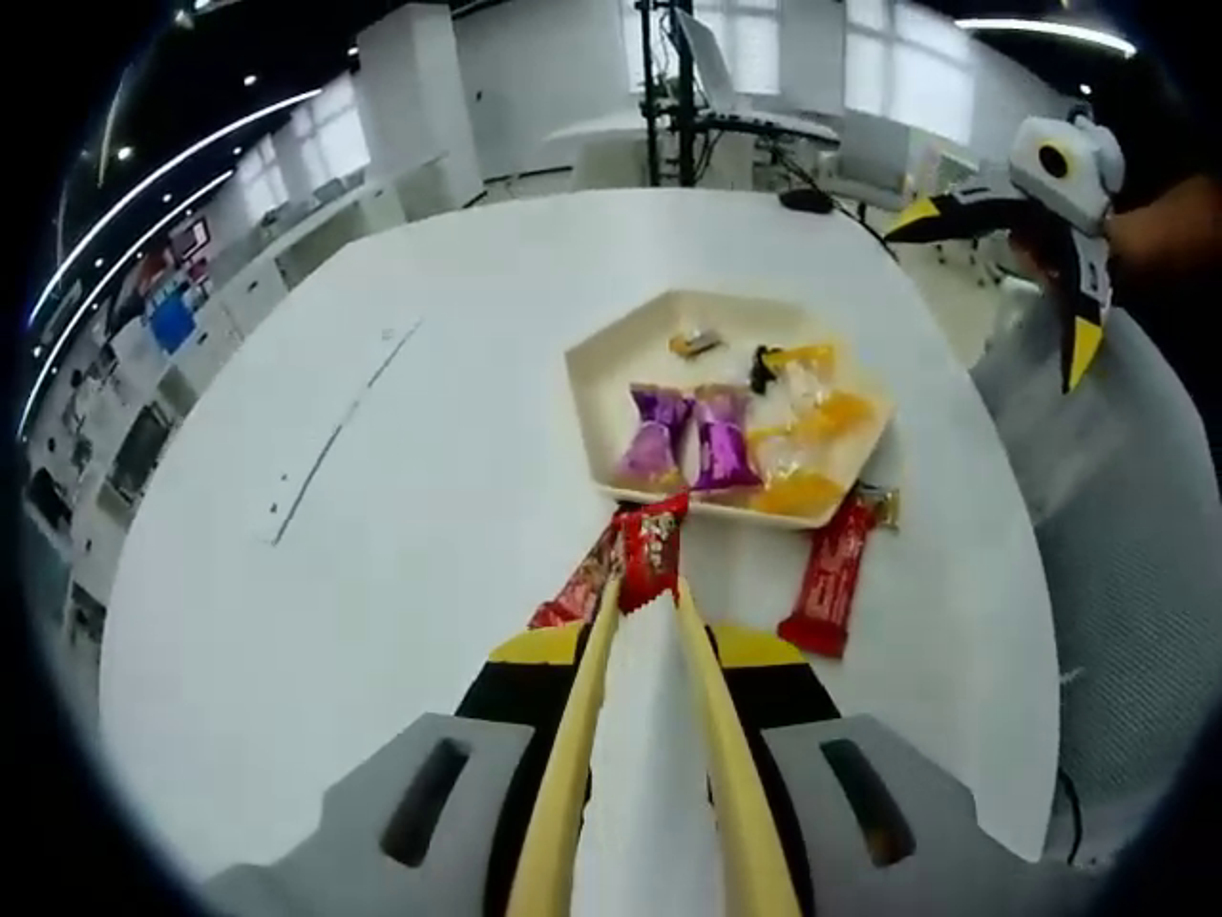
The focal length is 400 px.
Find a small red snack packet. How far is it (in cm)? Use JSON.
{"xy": [652, 530], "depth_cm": 14.8}
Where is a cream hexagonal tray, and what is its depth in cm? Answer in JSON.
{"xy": [621, 354], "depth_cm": 29.7}
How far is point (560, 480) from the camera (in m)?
0.247
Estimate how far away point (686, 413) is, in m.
0.252
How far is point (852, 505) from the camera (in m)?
0.205
